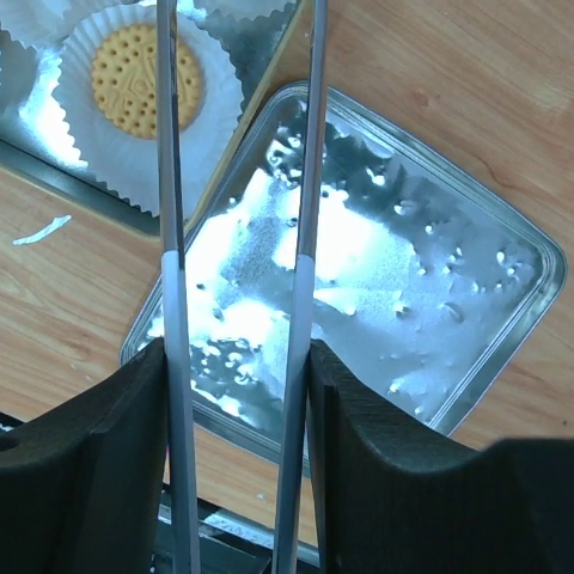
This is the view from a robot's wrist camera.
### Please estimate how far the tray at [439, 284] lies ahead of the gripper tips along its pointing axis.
3.9 in

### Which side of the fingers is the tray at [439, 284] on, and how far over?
4.0 in right

